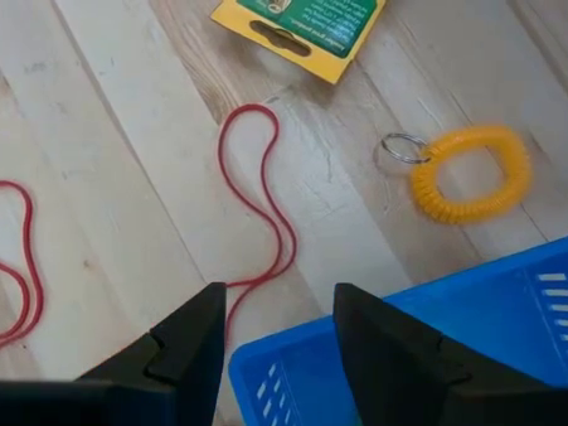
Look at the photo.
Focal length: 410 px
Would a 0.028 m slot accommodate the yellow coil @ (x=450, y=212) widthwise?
no

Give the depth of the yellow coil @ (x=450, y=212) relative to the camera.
roughly 0.194 m

